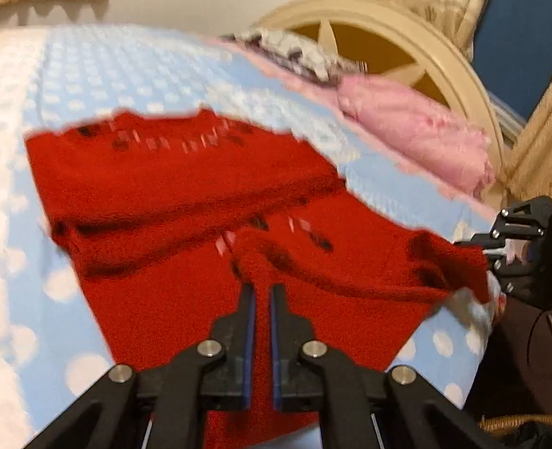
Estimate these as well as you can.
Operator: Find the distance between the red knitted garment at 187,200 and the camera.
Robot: 10.3 inches
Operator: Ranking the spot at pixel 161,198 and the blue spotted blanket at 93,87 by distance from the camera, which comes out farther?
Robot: The blue spotted blanket at 93,87
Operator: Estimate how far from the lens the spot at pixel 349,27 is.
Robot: 47.4 inches
